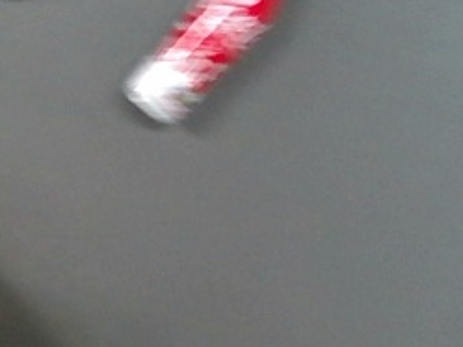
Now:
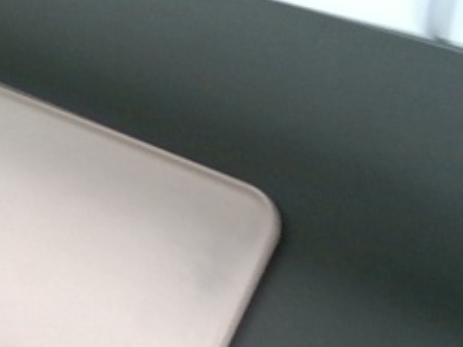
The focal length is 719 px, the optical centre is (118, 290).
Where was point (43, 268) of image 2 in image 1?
out of view
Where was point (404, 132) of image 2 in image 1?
out of view
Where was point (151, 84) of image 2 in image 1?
out of view
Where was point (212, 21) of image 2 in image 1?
out of view
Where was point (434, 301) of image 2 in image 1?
out of view
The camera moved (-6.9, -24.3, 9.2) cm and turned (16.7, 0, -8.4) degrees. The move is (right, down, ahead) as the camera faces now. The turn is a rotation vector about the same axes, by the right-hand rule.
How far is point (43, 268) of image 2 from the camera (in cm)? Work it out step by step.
Match in image 1: out of view, so can't triangulate
Depth ≈ 64.9 cm
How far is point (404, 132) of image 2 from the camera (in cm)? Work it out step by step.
Match in image 1: out of view, so can't triangulate
Depth ≈ 57.6 cm
